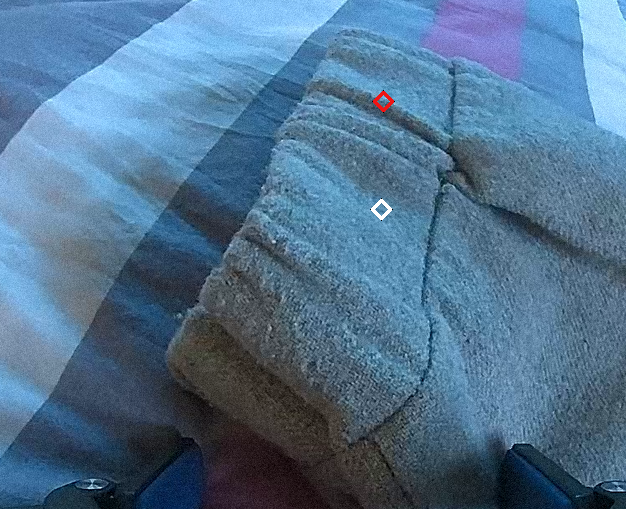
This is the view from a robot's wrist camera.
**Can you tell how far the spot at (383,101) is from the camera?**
~7.1 inches

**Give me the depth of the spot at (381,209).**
~5.9 inches

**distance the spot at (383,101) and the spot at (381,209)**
~1.8 inches

